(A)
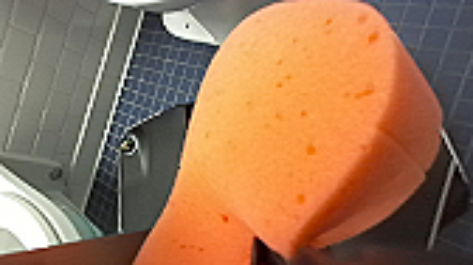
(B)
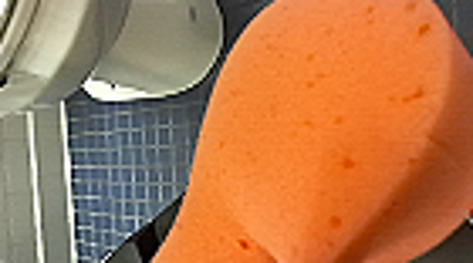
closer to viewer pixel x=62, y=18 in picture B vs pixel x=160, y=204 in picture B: pixel x=62, y=18 in picture B
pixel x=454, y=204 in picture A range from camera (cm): 31
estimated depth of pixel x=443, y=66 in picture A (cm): 57
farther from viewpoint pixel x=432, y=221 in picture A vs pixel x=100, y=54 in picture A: pixel x=100, y=54 in picture A
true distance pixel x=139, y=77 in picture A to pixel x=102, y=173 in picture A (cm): 44
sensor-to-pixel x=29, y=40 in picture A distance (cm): 78
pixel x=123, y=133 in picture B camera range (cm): 87
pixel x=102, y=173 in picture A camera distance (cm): 106
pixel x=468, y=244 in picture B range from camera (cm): 24
